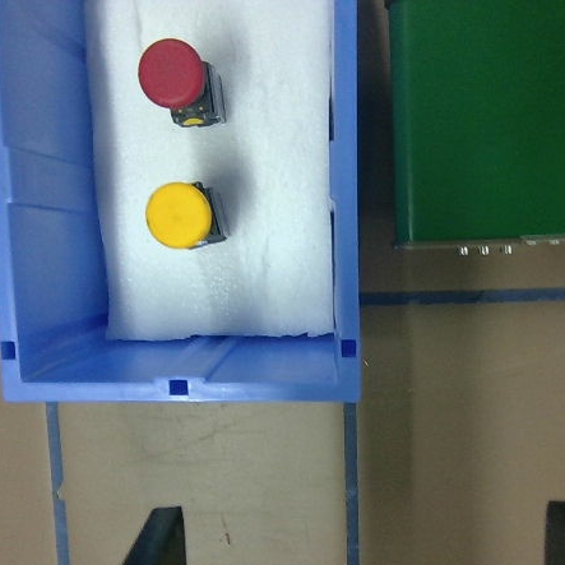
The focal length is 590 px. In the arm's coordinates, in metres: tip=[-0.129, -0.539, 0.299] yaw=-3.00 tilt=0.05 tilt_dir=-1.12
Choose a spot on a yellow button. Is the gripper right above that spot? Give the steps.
Yellow button: at (179, 213)
Spot straight below the gripper: (344, 393)
Gap right in the image: about -0.095 m
Gap up in the image: about 0.102 m
Image right, in the arm's axes = (cos(yaw), sin(yaw)) = (cos(-3.00), sin(-3.00)) = (-0.990, -0.141)
Image up, in the arm's axes = (-sin(yaw), cos(yaw)) = (0.141, -0.990)
Move = gap right * image right + gap up * image up = -0.095 * (-0.990, -0.141) + 0.102 * (0.141, -0.990) = (0.108, -0.088) m
Target = tip + move = (-0.129, -0.539) + (0.108, -0.088) = (-0.021, -0.627) m
Length of the move = sqrt(0.108^2 + (-0.088)^2) = 0.139 m
Lined up (within 0.02 m)? 0.139 >= 0.02, so no
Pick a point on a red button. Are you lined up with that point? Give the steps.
Red button: at (171, 66)
Spot straight below the gripper: (344, 393)
Gap right in the image: about -0.094 m
Gap up in the image: about 0.185 m
Image right, in the arm's axes = (cos(yaw), sin(yaw)) = (cos(-3.00), sin(-3.00)) = (-0.990, -0.141)
Image up, in the arm's axes = (-sin(yaw), cos(yaw)) = (0.141, -0.990)
Move = gap right * image right + gap up * image up = -0.094 * (-0.990, -0.141) + 0.185 * (0.141, -0.990) = (0.119, -0.170) m
Target = tip + move = (-0.129, -0.539) + (0.119, -0.170) = (-0.010, -0.709) m
Length of the move = sqrt(0.119^2 + (-0.170)^2) = 0.208 m
Lined up (within 0.02 m)? 0.208 >= 0.02, so no
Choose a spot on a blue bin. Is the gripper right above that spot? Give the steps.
Blue bin: at (58, 356)
Spot straight below the gripper: (344, 393)
Gap right in the image: about -0.178 m
Gap up in the image: about 0.016 m
Image right, in the arm's axes = (cos(yaw), sin(yaw)) = (cos(-3.00), sin(-3.00)) = (-0.990, -0.141)
Image up, in the arm's axes = (-sin(yaw), cos(yaw)) = (0.141, -0.990)
Move = gap right * image right + gap up * image up = -0.178 * (-0.990, -0.141) + 0.016 * (0.141, -0.990) = (0.178, 0.009) m
Target = tip + move = (-0.129, -0.539) + (0.178, 0.009) = (0.049, -0.530) m
Length of the move = sqrt(0.178^2 + 0.009^2) = 0.178 m
Lined up (within 0.02 m)? 0.178 >= 0.02, so no
